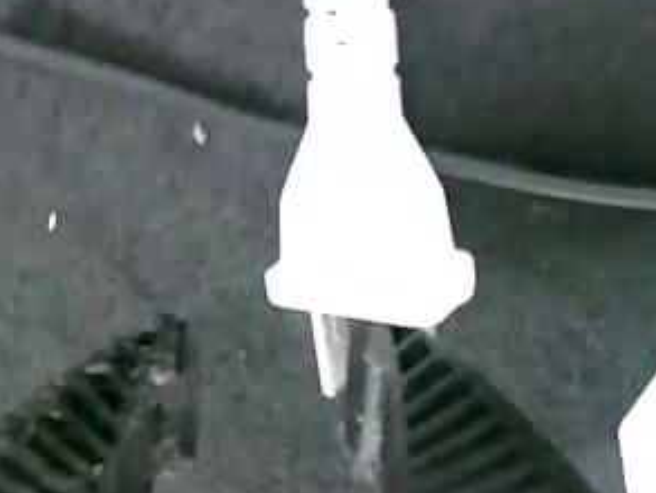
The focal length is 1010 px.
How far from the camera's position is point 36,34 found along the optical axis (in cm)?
12.0

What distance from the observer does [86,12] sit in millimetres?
119

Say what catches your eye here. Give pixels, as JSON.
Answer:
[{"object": "white plug", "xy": [370, 200]}]

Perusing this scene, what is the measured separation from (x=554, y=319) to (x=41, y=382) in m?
0.08

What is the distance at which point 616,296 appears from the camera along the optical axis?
147 mm

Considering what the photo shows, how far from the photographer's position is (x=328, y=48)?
0.371 feet

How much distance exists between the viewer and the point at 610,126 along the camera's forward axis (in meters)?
0.13

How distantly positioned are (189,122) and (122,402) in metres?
0.04

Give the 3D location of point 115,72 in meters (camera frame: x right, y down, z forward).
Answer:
(-0.026, -0.021, 0.123)

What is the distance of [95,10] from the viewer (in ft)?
0.39

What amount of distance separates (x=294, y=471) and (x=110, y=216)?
0.191 feet

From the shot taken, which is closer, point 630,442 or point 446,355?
point 446,355

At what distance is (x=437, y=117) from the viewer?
5.05 inches

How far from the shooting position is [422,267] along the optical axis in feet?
0.37

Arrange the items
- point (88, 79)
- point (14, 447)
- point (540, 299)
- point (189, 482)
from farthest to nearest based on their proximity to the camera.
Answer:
point (189, 482)
point (540, 299)
point (88, 79)
point (14, 447)

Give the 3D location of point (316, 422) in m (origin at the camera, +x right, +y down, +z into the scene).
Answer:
(-0.002, 0.028, 0.163)

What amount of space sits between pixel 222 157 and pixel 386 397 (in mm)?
39

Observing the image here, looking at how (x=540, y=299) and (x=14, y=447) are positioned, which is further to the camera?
(x=540, y=299)
